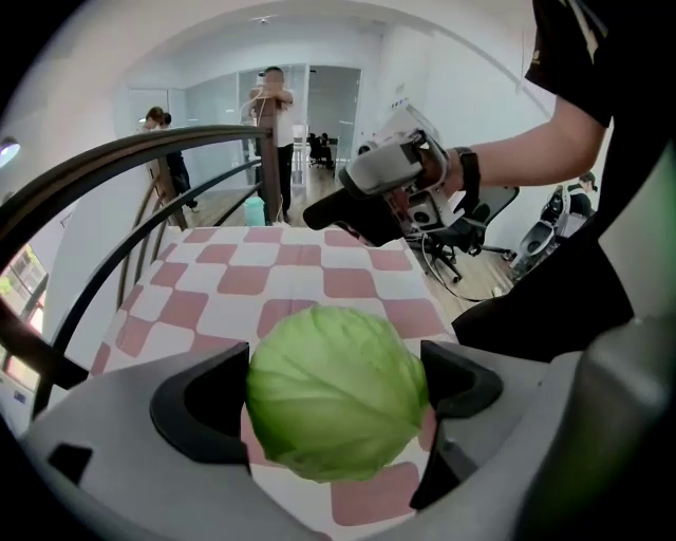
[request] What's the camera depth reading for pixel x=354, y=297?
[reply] It's 245mm away.
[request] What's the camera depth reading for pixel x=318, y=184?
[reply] It's 3171mm away.
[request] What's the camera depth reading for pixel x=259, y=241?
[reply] It's 331mm away.
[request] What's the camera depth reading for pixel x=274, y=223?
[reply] It's 1498mm away.
